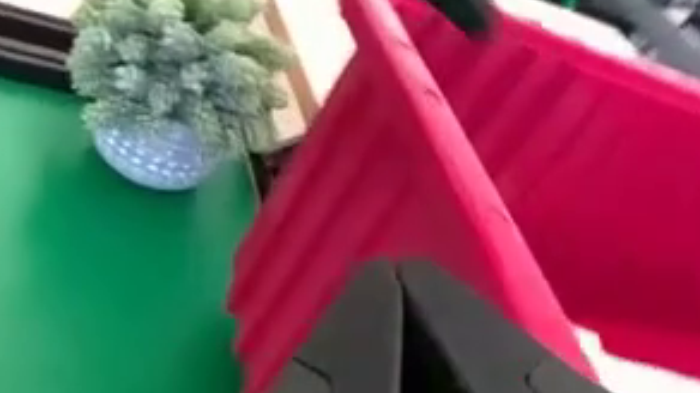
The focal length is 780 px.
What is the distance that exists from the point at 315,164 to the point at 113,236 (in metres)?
0.173

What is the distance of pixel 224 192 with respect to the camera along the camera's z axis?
55.6 cm

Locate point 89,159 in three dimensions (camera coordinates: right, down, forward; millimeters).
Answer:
(-175, -25, 513)

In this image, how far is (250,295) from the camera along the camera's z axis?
15.98 inches

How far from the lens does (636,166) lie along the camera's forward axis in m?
0.506

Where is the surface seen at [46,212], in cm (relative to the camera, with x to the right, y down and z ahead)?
(-18.4, 0.9, 46.1)

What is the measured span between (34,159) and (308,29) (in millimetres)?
352

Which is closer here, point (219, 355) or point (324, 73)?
point (219, 355)

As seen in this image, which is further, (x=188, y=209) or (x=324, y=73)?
(x=324, y=73)

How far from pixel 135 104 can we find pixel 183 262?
0.105 meters

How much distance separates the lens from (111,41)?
44.0 cm

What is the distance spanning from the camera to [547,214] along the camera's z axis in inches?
19.90

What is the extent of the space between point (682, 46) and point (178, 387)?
3084 millimetres

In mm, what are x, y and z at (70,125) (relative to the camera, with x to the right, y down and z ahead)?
(-194, -49, 528)

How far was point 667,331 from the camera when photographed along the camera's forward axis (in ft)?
2.047

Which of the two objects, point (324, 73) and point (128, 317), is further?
point (324, 73)

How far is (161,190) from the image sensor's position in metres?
0.515

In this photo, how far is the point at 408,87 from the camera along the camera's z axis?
0.289 meters

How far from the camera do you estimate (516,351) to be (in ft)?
0.250

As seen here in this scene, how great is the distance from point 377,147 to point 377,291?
8.82 inches

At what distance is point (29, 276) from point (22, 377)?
0.065 metres
